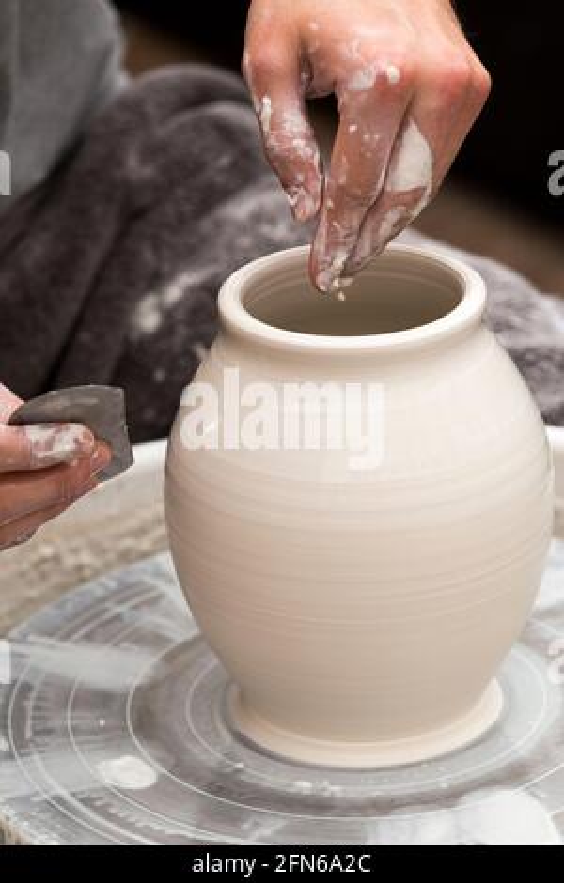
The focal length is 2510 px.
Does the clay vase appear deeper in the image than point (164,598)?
no
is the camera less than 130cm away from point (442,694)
yes
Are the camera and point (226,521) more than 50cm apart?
yes
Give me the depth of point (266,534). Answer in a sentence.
The depth of point (266,534) is 93cm.
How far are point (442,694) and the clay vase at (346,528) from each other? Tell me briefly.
Straight-line distance, point (442,694) to the clay vase at (346,528): 8cm.
